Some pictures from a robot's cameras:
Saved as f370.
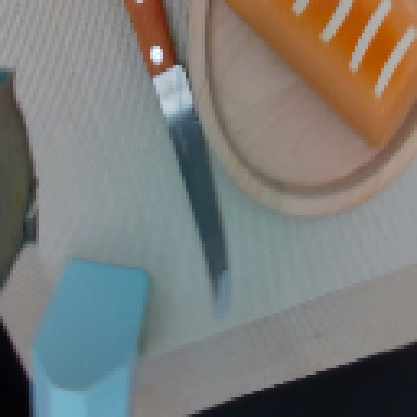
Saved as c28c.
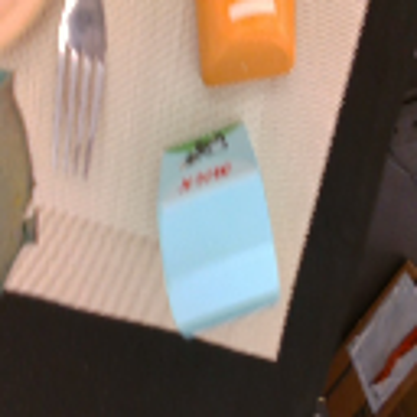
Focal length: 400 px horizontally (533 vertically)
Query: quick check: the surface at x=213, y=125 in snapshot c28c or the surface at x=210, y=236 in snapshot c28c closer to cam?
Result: Of the two, the surface at x=213, y=125 in snapshot c28c and the surface at x=210, y=236 in snapshot c28c, the one nearest the camera is the surface at x=210, y=236 in snapshot c28c.
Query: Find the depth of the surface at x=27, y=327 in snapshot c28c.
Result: From where the picture was taken, the surface at x=27, y=327 in snapshot c28c is about 27 cm away.
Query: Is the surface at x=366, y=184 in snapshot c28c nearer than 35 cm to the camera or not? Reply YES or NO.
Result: YES
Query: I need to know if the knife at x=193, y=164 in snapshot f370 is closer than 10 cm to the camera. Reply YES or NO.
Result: NO
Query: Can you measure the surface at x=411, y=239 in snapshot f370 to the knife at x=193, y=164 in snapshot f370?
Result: The surface at x=411, y=239 in snapshot f370 and the knife at x=193, y=164 in snapshot f370 are 12 cm apart.
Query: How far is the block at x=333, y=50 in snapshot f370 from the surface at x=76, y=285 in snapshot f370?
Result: Between the block at x=333, y=50 in snapshot f370 and the surface at x=76, y=285 in snapshot f370, the distance is 15 cm.
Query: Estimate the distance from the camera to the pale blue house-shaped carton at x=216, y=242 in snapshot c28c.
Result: The distance between the camera and the pale blue house-shaped carton at x=216, y=242 in snapshot c28c comes out to 20 cm.
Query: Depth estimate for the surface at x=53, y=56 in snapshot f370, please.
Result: In camera coordinates, the surface at x=53, y=56 in snapshot f370 has a depth of 18 cm.
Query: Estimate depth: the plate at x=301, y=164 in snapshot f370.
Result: Looking through the camera, the plate at x=301, y=164 in snapshot f370 is about 20 cm away.
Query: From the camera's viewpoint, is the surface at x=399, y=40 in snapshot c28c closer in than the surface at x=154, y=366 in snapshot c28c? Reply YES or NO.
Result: YES
